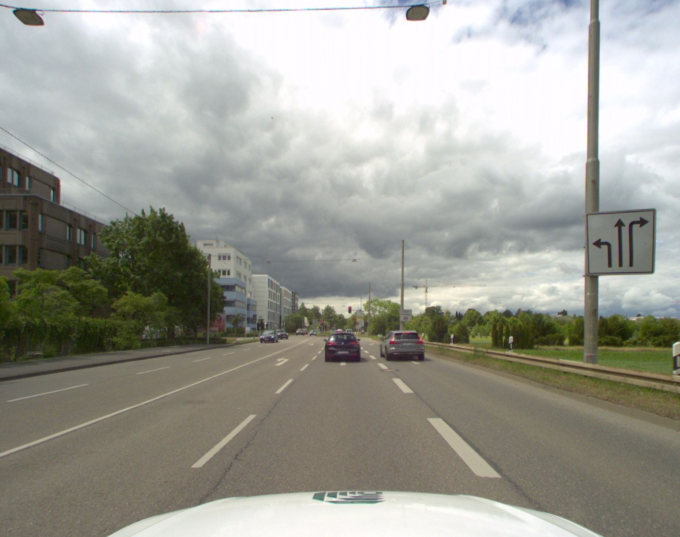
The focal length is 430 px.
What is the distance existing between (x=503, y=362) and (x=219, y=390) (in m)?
9.15

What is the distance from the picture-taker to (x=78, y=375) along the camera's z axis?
593 inches

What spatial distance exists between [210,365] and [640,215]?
16.1 metres

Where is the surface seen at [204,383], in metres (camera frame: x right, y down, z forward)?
(-3.92, 3.31, 12.12)

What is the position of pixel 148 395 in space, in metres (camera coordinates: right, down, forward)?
(-4.59, 3.02, 10.00)

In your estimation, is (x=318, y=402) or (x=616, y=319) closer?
(x=318, y=402)

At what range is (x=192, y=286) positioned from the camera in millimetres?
39722

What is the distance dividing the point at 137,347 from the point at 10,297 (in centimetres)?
1334

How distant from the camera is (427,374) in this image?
44.5 feet

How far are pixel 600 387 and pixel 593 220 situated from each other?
407cm

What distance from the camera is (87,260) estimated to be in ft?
120

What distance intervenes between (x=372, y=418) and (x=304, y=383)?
529 centimetres

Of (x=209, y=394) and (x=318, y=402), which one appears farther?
(x=209, y=394)

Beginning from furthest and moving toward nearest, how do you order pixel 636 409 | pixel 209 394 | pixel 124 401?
1. pixel 209 394
2. pixel 124 401
3. pixel 636 409

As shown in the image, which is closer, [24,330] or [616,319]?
[24,330]

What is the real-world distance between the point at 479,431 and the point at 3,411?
8934 millimetres

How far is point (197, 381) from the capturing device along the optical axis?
12.7 metres

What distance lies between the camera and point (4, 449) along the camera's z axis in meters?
5.34

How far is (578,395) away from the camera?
338 inches

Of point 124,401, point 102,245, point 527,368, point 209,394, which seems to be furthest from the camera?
point 102,245

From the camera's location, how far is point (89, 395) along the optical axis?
1007 centimetres

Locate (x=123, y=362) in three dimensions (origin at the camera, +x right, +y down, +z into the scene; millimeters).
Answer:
(-10711, 4651, 20789)

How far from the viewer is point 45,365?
17.4 metres
